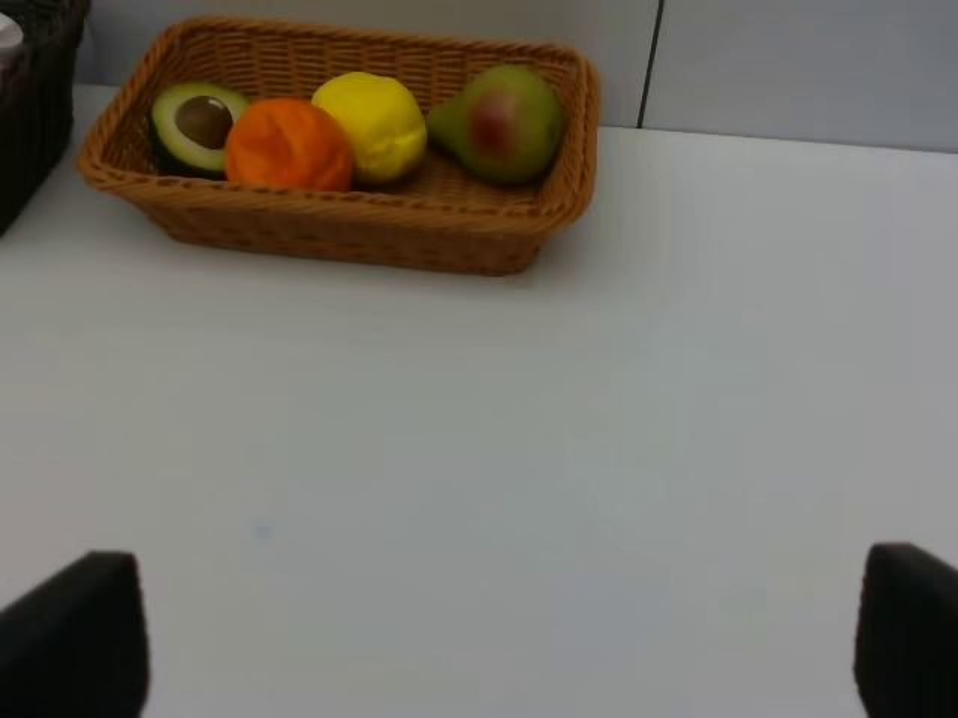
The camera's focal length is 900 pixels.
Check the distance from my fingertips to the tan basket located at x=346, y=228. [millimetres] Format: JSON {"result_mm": 400}
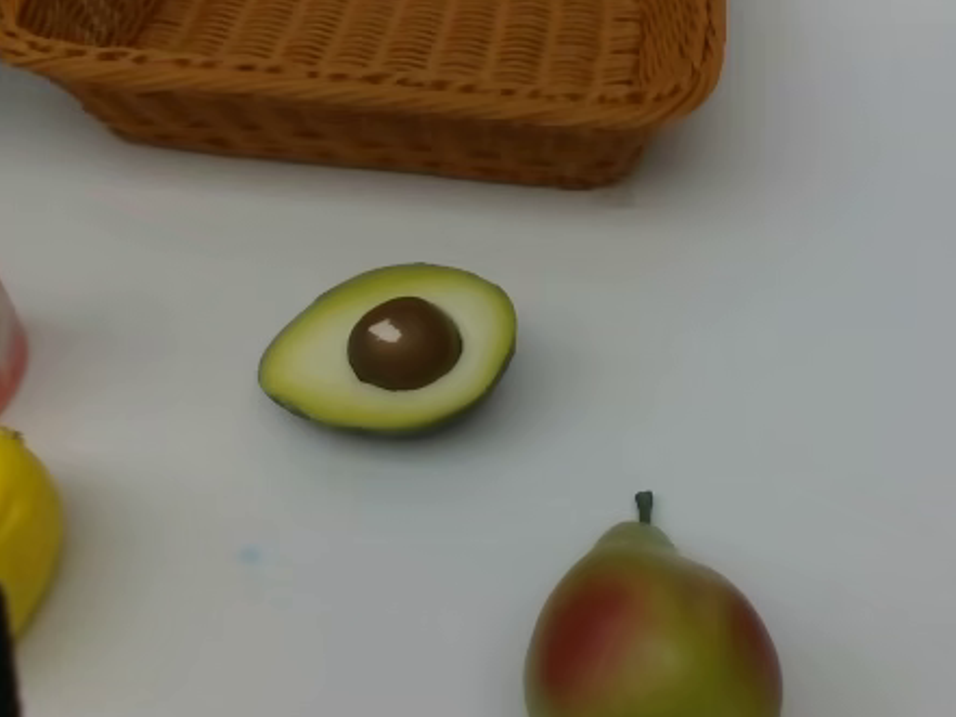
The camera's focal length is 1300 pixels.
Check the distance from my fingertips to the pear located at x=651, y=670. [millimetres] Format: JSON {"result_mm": 239}
